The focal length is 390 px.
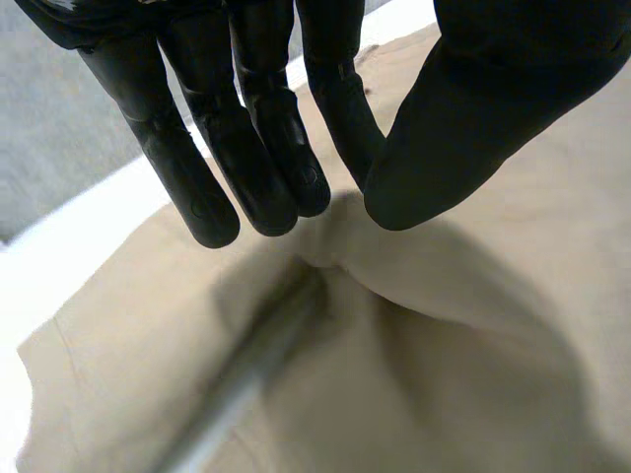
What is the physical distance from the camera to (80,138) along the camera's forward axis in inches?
25.85

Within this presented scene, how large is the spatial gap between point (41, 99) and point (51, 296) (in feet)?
1.08

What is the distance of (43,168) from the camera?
0.66m

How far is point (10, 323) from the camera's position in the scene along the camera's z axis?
0.51 m

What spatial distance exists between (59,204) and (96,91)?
0.21 m

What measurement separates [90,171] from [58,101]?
0.12 m

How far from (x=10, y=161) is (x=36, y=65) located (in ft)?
0.53

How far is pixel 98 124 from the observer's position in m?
0.66

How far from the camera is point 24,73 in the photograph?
59.2 centimetres

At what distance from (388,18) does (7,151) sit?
685mm

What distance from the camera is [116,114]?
0.66m

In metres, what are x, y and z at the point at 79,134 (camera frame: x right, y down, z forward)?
(-0.404, -0.180, 0.654)

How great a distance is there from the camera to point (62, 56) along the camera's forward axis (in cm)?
60.1

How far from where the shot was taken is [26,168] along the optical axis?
646 millimetres

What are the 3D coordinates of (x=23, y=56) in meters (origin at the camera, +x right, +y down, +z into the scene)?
(-0.445, -0.279, 0.583)

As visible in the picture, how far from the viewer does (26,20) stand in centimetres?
56.9

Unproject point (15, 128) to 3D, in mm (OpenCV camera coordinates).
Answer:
(-485, -179, 618)
